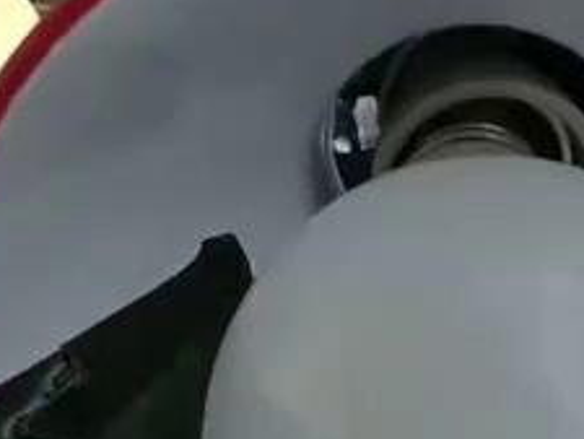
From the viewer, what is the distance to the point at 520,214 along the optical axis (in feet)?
0.261

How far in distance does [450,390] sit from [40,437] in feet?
0.108

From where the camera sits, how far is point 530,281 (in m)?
0.075

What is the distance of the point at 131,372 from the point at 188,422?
0.011 meters

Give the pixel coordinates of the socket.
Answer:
(574, 125)

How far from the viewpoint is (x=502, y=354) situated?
0.241ft

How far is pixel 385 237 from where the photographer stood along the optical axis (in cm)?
8.1

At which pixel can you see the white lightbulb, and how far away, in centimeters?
[499, 377], 7.3 centimeters

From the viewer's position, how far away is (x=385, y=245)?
81mm

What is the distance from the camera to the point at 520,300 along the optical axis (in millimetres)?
75

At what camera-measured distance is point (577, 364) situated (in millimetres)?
72

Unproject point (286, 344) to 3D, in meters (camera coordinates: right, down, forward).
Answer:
(0.000, 0.011, 0.079)

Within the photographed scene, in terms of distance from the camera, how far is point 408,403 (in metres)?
0.074

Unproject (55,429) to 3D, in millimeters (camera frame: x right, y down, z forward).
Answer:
(-17, 15, 65)
